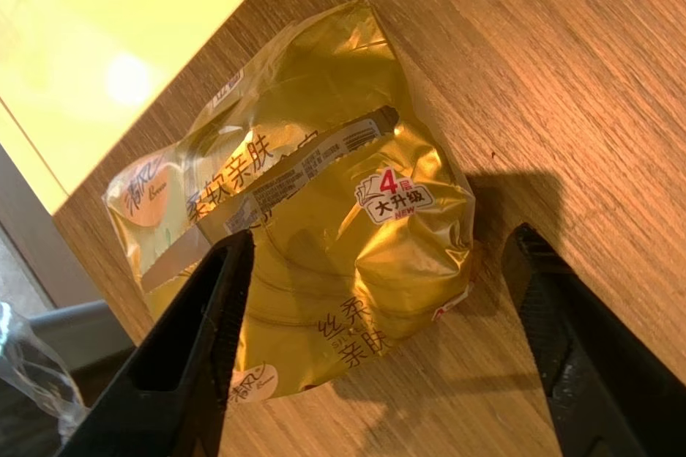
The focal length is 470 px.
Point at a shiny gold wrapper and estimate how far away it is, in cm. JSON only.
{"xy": [353, 202], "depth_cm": 17.4}
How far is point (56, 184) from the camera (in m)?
0.283
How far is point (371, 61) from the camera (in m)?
0.164
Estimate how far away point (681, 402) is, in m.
0.076
